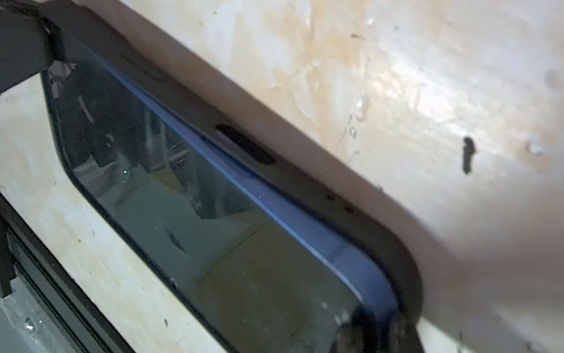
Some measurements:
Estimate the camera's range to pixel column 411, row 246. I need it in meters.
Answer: 0.099
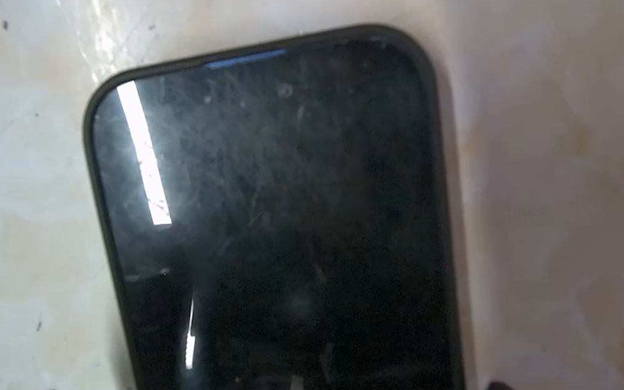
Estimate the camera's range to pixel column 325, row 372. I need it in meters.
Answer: 0.100
